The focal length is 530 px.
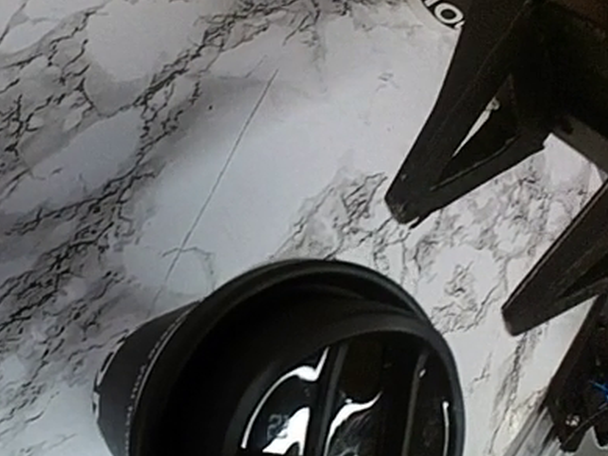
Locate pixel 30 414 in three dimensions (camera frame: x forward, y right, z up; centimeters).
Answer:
(17.6, -10.6, -7.1)

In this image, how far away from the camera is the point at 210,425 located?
90 mm

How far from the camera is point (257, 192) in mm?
254

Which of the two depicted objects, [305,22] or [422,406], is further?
[305,22]

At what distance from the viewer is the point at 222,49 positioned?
0.848ft

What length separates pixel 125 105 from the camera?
223mm

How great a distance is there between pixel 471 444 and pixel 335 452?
0.253 m

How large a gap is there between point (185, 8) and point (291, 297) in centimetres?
19.7

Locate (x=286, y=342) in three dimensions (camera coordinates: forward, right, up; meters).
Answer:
(0.097, -0.003, -0.021)

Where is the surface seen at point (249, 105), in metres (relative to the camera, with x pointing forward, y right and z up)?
(0.261, -0.027, 0.062)

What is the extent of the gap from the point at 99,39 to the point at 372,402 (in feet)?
0.656

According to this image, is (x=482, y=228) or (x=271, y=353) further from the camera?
(x=482, y=228)

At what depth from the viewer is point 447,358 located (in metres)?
0.115

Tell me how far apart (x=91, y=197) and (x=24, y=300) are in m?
0.051

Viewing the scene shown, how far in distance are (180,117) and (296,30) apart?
9.7 cm

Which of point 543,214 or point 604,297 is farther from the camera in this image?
point 604,297

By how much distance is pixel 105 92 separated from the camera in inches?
8.61

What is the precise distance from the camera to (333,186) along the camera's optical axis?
0.282 meters

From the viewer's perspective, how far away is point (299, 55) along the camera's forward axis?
11.30 inches

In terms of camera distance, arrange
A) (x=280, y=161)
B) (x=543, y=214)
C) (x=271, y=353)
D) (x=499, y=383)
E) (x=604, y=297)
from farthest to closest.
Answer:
(x=604, y=297), (x=543, y=214), (x=499, y=383), (x=280, y=161), (x=271, y=353)

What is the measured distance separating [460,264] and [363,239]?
3.30 inches

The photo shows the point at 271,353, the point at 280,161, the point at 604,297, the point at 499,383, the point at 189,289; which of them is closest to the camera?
the point at 271,353

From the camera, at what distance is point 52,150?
0.201 m
